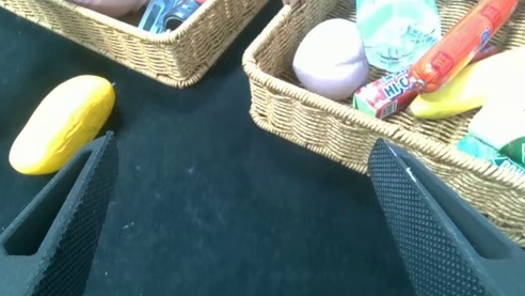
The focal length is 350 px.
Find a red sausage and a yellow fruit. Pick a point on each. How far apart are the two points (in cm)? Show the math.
Red sausage: pixel (456, 49), depth: about 25.4 cm
Yellow fruit: pixel (72, 113), depth: about 32.4 cm
Difference across the image: about 31.5 cm
Depth difference = 32.4 - 25.4 = 7.0 cm
Total distance = sqrt(difference across the image^2 + depth difference^2) = sqrt(31.5^2 + 7.0^2) = 32.3 cm
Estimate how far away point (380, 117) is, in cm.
28.9
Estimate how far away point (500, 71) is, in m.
0.266
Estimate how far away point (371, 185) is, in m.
0.276
